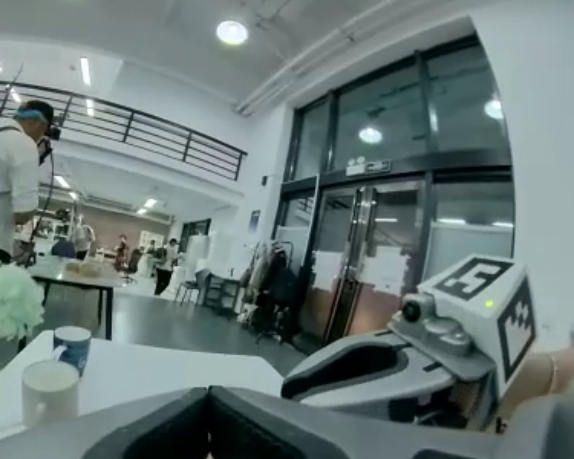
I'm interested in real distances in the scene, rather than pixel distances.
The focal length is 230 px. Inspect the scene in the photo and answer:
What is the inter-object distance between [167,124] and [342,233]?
141.60 inches

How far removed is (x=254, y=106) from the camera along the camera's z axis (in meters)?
4.751

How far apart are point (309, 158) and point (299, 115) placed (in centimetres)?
111.7

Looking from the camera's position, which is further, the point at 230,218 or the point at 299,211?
the point at 230,218

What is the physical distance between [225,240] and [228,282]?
2.992 feet

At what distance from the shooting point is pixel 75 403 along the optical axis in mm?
162

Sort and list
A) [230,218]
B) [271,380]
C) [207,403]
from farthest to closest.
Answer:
1. [230,218]
2. [271,380]
3. [207,403]

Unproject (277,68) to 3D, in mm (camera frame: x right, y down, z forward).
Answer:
(12, -3135, 4286)

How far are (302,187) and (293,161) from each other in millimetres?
789

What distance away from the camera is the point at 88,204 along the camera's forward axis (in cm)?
362.1

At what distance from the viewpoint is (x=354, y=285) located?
115.41 inches

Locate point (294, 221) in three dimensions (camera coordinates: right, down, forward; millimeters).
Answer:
(131, -144, 4062)

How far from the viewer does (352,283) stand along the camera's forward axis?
2.949 m

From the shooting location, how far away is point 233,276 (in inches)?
166.40

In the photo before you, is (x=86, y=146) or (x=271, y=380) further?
(x=86, y=146)

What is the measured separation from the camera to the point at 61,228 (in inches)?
104.94

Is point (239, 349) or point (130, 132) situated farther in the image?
point (130, 132)

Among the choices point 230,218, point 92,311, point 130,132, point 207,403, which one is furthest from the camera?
point 230,218

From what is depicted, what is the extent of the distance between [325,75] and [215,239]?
355.2 centimetres

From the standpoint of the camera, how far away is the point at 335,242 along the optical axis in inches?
130.64

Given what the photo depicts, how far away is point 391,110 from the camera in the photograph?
3218 mm

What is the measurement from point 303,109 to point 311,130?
1.944 feet

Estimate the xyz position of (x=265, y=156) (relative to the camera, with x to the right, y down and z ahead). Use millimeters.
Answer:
(-368, -1410, 4542)
